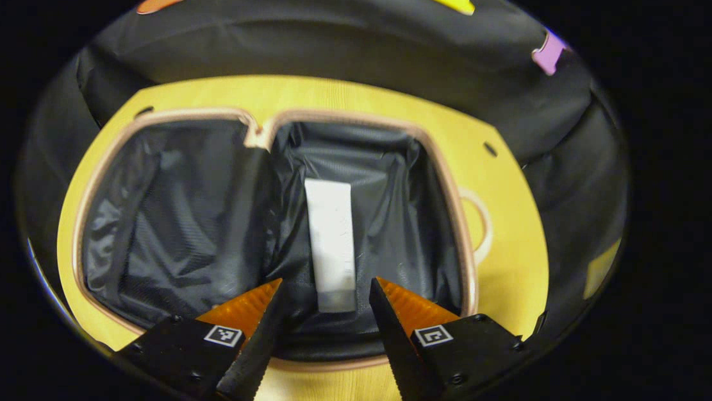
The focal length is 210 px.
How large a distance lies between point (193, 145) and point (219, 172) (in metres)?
0.063

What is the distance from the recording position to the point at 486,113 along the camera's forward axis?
453mm

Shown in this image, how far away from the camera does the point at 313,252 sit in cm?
18.8

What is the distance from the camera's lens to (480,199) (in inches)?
13.16

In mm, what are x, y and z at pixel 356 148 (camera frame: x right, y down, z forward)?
(2, -82, 275)

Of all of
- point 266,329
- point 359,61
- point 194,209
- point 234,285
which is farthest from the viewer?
point 359,61

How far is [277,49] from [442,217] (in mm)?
438

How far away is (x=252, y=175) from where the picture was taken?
0.163 meters

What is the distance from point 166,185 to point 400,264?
28.4cm

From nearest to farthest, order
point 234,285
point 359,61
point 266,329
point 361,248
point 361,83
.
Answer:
point 266,329, point 234,285, point 361,248, point 359,61, point 361,83

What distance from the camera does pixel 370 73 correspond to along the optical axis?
357 millimetres

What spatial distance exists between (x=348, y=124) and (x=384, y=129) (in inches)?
1.87

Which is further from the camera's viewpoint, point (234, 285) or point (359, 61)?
point (359, 61)

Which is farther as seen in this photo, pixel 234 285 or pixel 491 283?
pixel 491 283

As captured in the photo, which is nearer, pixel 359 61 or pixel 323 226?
pixel 323 226

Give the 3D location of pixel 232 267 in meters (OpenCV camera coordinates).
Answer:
(-0.090, 0.058, 0.123)

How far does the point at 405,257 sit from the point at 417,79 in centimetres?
41.7

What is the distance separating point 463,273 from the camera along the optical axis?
0.176 m

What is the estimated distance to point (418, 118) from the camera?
38.2cm

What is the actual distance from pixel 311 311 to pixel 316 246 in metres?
0.075

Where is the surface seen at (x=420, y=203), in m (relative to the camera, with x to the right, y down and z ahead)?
(0.083, 0.004, 0.253)

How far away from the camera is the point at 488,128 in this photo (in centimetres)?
47.7

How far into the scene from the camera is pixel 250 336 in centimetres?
6.2
